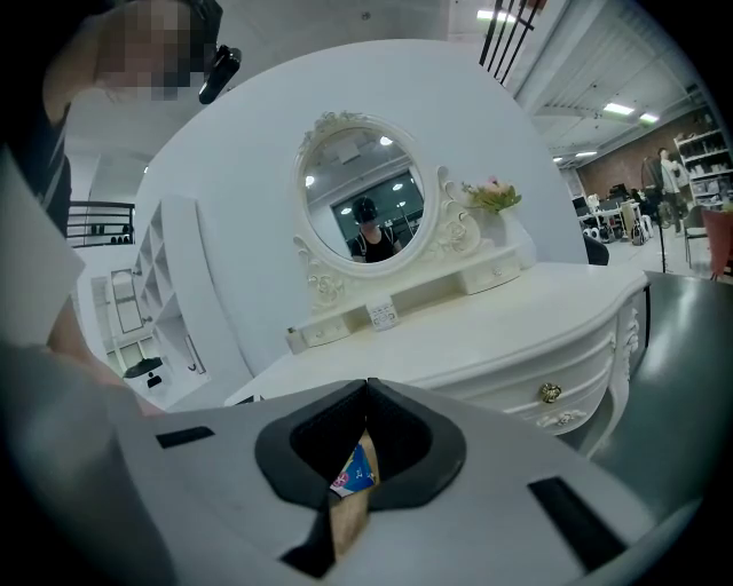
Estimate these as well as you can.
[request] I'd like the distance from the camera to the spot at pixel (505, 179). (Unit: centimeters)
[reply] Approximately 44.1 centimeters.
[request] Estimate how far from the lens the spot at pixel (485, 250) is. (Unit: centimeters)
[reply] Somewhere near 48.9 centimeters.
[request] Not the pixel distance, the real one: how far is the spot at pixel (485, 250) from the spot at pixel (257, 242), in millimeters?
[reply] Close to 929 millimeters.
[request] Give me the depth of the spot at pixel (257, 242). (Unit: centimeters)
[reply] 71.3 centimeters, roughly.
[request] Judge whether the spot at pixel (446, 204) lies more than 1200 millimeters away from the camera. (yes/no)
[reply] no
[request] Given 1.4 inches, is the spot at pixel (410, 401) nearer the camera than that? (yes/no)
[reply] no
